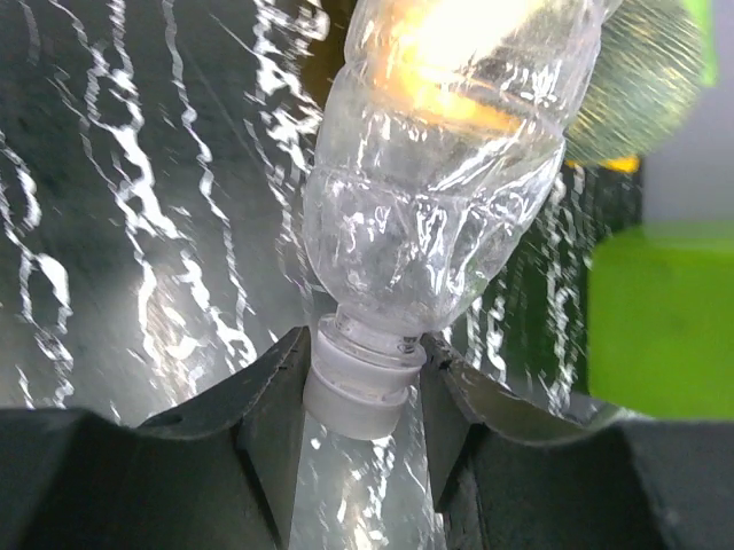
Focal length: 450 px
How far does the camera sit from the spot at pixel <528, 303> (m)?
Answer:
0.513 metres
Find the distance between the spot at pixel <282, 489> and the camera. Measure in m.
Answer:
0.096 metres
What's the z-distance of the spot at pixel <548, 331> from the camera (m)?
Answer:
0.549 metres
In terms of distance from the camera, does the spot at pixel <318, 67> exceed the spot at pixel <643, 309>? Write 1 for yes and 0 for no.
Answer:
0
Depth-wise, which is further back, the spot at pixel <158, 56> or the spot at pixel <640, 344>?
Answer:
the spot at pixel <640, 344>
